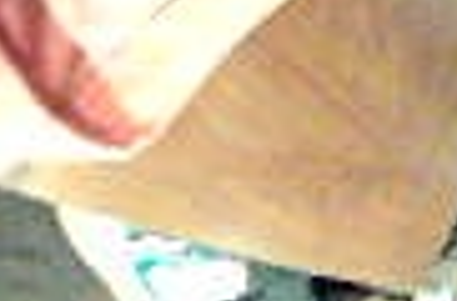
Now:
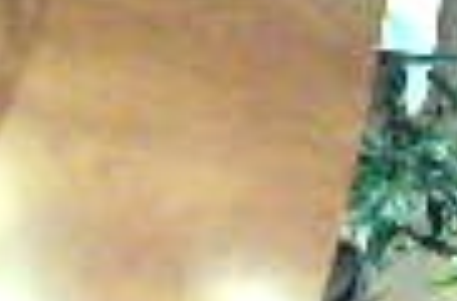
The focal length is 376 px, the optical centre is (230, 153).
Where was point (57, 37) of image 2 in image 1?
out of view
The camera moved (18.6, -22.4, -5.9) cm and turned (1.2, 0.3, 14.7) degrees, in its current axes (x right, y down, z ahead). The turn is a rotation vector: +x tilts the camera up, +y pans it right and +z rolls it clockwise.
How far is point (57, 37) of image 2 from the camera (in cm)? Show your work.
Match in image 1: out of view, so can't triangulate
Estimated depth ≈ 25.6 cm
